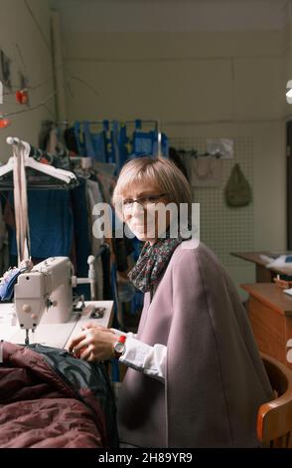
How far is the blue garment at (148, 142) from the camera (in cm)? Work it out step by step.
Edges: (132, 143), (168, 143)
Physical span: about 32.1 cm
Apparent span = 168 - 132 = 36 px
Focal length: about 380 px
Depth = focal length * physical span / apparent span = 380 * 32.1 / 36 = 338.8 cm
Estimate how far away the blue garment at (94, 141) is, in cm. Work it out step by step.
Edges: (90, 123), (94, 160)
Physical span: about 32.3 cm
Apparent span = sqrt((94 - 90)^2 + (160 - 123)^2) = 37 px
Depth = focal length * physical span / apparent span = 380 * 32.3 / 37 = 331.7 cm
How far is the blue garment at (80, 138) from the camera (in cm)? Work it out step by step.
Edges: (76, 121), (83, 156)
Physical span: about 30.9 cm
Apparent span = sqrt((83 - 76)^2 + (156 - 121)^2) = 36 px
Depth = focal length * physical span / apparent span = 380 * 30.9 / 36 = 326.2 cm
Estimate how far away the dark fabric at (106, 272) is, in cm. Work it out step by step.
Edges: (104, 244), (107, 299)
Physical span: about 36.6 cm
Apparent span = sqrt((107 - 104)^2 + (299 - 244)^2) = 55 px
Depth = focal length * physical span / apparent span = 380 * 36.6 / 55 = 252.9 cm
